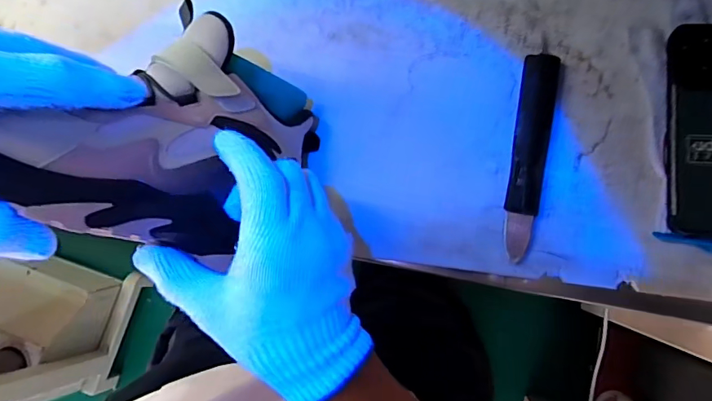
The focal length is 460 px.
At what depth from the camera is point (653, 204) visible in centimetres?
33.8

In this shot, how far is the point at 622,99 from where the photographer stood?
1.156 feet

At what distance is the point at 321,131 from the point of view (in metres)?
0.401

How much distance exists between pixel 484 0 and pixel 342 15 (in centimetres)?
12.5

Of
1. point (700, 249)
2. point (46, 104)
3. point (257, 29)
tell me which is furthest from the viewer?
point (257, 29)

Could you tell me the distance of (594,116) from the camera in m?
0.359

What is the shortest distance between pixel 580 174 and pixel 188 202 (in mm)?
293

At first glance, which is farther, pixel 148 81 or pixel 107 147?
pixel 148 81

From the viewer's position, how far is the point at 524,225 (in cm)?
35.3

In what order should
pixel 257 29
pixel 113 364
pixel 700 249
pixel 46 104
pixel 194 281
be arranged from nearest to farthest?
pixel 46 104 < pixel 194 281 < pixel 700 249 < pixel 257 29 < pixel 113 364

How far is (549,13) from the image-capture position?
0.374 metres

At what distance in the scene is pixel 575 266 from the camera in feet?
1.154

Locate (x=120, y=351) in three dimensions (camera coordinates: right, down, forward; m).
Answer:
(-0.549, 0.354, 1.144)

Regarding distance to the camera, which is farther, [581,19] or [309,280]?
[581,19]

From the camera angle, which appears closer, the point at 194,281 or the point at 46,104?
the point at 46,104

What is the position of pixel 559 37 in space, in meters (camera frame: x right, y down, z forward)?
(0.173, -0.138, 0.369)

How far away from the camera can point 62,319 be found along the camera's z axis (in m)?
1.002

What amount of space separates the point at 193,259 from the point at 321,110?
170 mm

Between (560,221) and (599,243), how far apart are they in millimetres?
35

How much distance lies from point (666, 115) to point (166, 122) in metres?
0.363

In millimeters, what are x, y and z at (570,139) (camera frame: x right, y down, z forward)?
(176, -50, 359)

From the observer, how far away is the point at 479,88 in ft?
1.250

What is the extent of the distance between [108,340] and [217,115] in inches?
40.04
